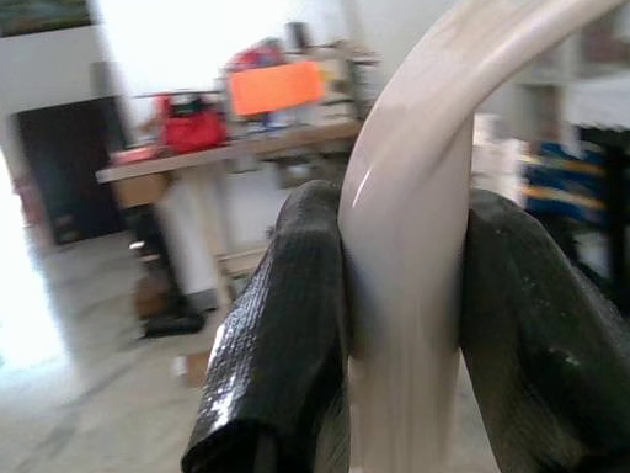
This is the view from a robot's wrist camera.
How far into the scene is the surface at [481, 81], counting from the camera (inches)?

From the viewpoint of this photo, the surface at [481, 81] is 2.3 inches away.

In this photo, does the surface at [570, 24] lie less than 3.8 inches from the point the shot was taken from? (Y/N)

Y

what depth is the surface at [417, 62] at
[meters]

The surface at [417, 62] has a depth from the camera of 0.066 meters.

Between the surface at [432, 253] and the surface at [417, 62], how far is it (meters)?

A string stretched from the surface at [417, 62] to the surface at [432, 253] would measure 0.027 meters.

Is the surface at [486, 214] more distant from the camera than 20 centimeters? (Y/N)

N

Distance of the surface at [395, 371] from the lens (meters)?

Measured from the camera, the surface at [395, 371] is 0.086 meters away.

